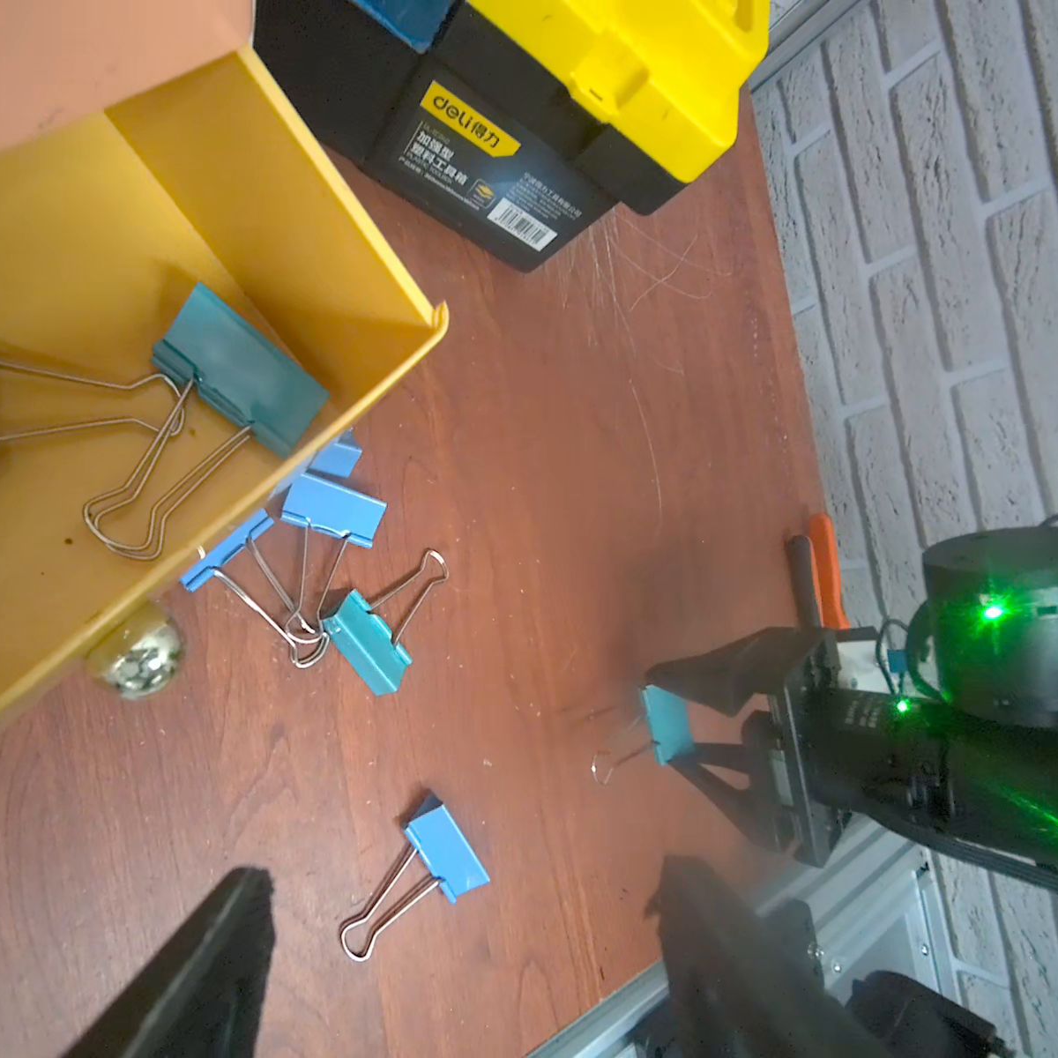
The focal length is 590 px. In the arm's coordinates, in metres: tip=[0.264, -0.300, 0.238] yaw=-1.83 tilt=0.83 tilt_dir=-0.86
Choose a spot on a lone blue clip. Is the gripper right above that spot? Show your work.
Lone blue clip: pixel (447, 856)
Going straight down, the gripper lands at: (223, 735)
Offset right in the image ≈ 0.119 m
Offset up in the image ≈ -0.067 m
Image right, in the arm's axes = (cos(yaw), sin(yaw)) = (cos(-1.83), sin(-1.83)) = (-0.256, -0.967)
Image up, in the arm's axes = (-sin(yaw), cos(yaw)) = (0.967, -0.256)
Move = offset right * image right + offset up * image up = 0.119 * (-0.256, -0.967) + (-0.067) * (0.967, -0.256) = (-0.095, -0.098) m
Target = tip + move = (0.264, -0.300) + (-0.095, -0.098) = (0.169, -0.398) m
Distance to move = sqrt((-0.095)^2 + (-0.098)^2) = 0.136 m
Lined up (within 0.02 m)? 0.136 >= 0.02, so no
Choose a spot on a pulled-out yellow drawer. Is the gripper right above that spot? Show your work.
Pulled-out yellow drawer: pixel (279, 228)
Going straight down, the gripper lands at: (223, 735)
Offset right in the image ≈ -0.020 m, ignoring height (the point only appears right of the landing spot because of the viewpoint)
Offset up in the image ≈ 0.152 m
Image right, in the arm's axes = (cos(yaw), sin(yaw)) = (cos(-1.83), sin(-1.83)) = (-0.256, -0.967)
Image up, in the arm's axes = (-sin(yaw), cos(yaw)) = (0.967, -0.256)
Move = offset right * image right + offset up * image up = -0.020 * (-0.256, -0.967) + 0.152 * (0.967, -0.256) = (0.152, -0.020) m
Target = tip + move = (0.264, -0.300) + (0.152, -0.020) = (0.416, -0.320) m
Distance to move = sqrt(0.152^2 + (-0.020)^2) = 0.153 m
Lined up (within 0.02 m)? 0.153 >= 0.02, so no
